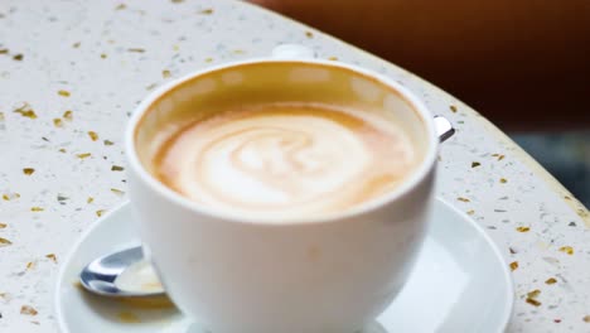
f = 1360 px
camera to the cup rim at (284, 220) distance pls
(A) 16.6 centimeters (B) 36.4 centimeters
Answer: B
I wonder if the spoon bowl at (121, 275) is further away from the camera than the point at (223, 236).
(A) No (B) Yes
Answer: B
What's the distance from my viewpoint to the point at (102, 144)?
(A) 182.0 centimeters (B) 98.8 centimeters (C) 29.1 centimeters (D) 53.6 centimeters
Answer: D
What's the depth of the point at (358, 140) in this frame?
(A) 43.6 centimeters (B) 69.4 centimeters (C) 110.3 centimeters
Answer: A
